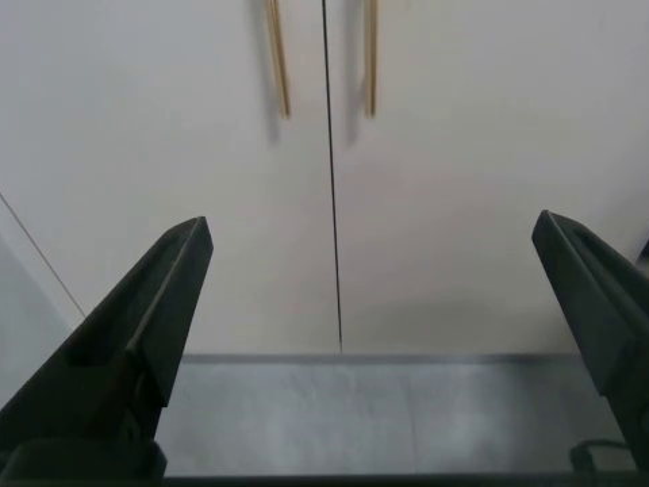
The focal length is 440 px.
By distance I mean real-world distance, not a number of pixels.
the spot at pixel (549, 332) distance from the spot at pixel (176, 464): 58 cm
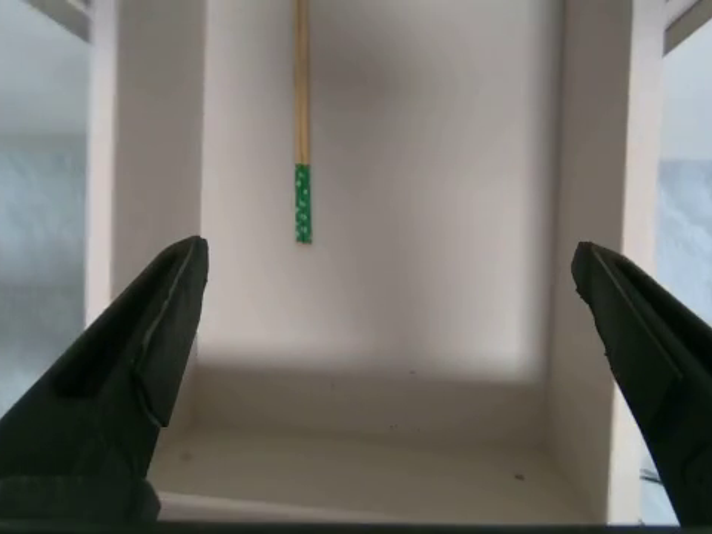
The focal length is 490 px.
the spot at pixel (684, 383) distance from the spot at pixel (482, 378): 34 cm
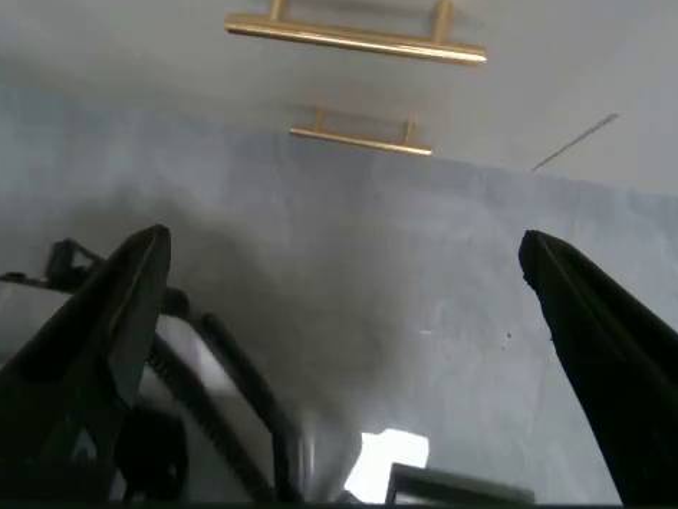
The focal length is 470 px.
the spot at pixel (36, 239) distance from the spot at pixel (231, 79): 47 cm
